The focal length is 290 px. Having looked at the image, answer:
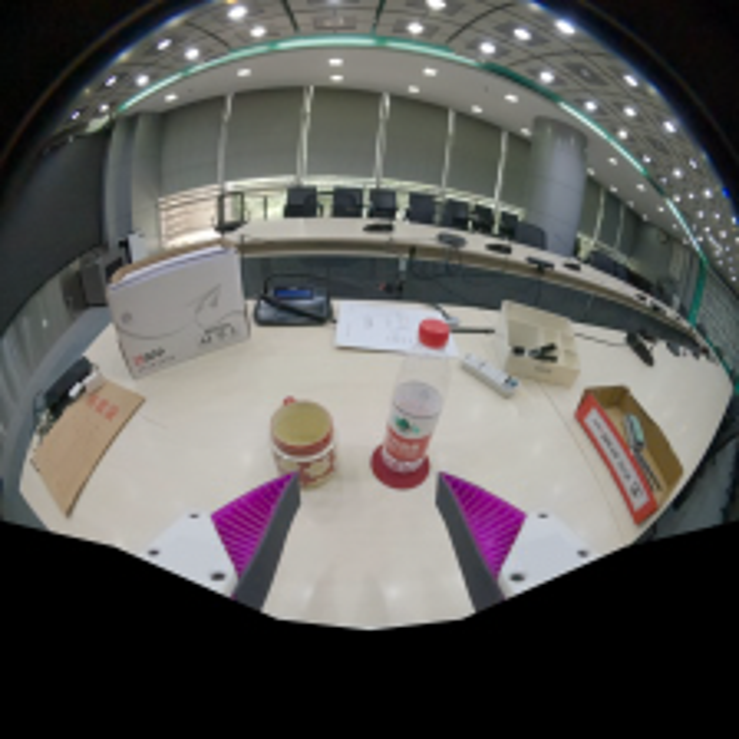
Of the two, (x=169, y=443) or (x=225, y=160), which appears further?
(x=225, y=160)

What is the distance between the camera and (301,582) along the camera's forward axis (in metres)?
0.258

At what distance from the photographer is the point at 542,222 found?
3.432m

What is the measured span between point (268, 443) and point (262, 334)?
13.30 inches

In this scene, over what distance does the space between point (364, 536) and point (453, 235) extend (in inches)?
78.50

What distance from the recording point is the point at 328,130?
354.2cm

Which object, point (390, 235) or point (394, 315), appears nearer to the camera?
point (394, 315)

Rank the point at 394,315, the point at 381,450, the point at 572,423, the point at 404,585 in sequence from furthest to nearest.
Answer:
the point at 394,315
the point at 572,423
the point at 381,450
the point at 404,585

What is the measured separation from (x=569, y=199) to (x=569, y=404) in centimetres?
436.7

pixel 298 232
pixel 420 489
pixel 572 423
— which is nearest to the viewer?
pixel 420 489

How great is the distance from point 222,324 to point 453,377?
521 millimetres

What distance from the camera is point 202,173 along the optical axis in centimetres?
331.1

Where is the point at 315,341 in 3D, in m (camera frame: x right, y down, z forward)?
(-0.131, -0.062, 0.663)

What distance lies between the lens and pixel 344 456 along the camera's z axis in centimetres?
41.8

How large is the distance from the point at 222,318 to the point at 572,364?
843 millimetres

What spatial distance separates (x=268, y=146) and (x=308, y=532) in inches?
205.20

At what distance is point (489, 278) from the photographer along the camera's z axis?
2115 millimetres

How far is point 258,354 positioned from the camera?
23.81 inches

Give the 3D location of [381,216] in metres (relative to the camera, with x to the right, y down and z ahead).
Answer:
(0.167, -2.610, 4.473)

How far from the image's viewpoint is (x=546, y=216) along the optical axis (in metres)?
3.337

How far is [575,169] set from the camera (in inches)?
102.96

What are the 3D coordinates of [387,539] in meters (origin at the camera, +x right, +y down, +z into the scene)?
(0.021, 0.216, 0.317)

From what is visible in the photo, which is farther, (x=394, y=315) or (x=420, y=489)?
(x=394, y=315)
